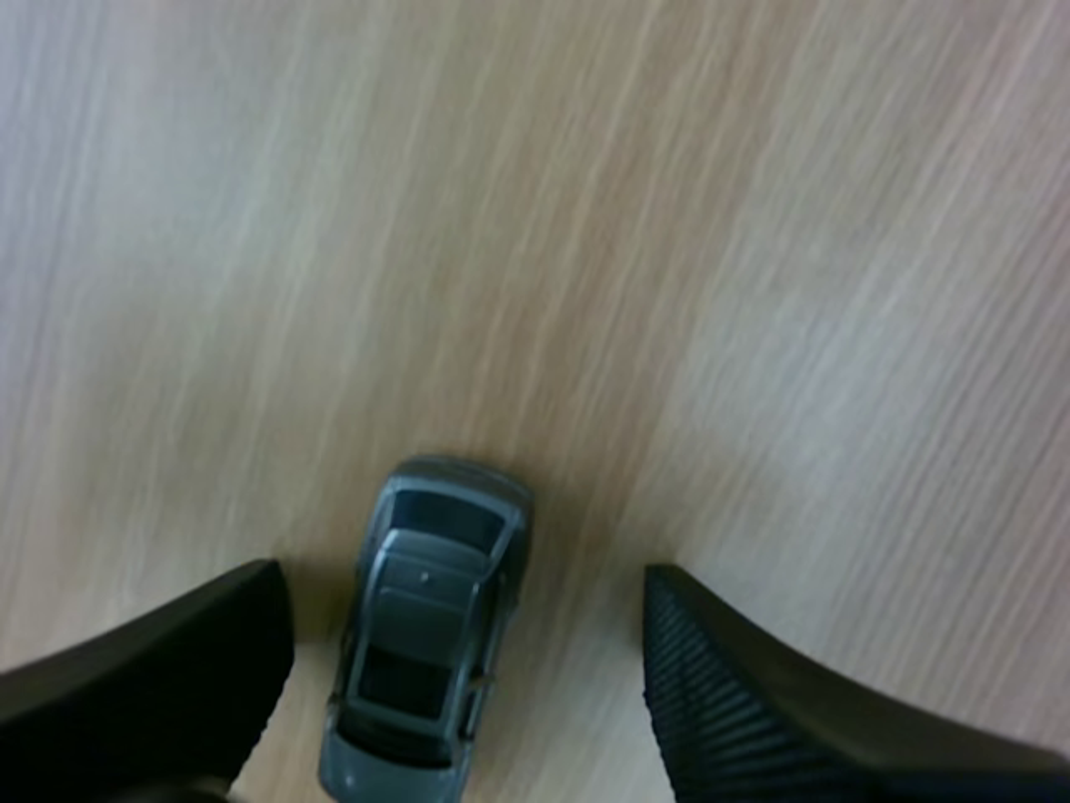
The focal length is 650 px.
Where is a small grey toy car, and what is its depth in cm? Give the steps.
Position in the image: (427, 653)
Edge pixels: (347, 618), (493, 654)
Size in pixels = sqrt((493 - 347)^2 + (654 - 618)^2) = 150 px
Actual size: about 2.4 cm
Distance from the camera = focal length * actual size / size in pixels = 650 * 2.4 / 150 = 10.4 cm
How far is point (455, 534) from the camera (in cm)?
9.6
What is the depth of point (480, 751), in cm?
12.6
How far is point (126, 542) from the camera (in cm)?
11.8
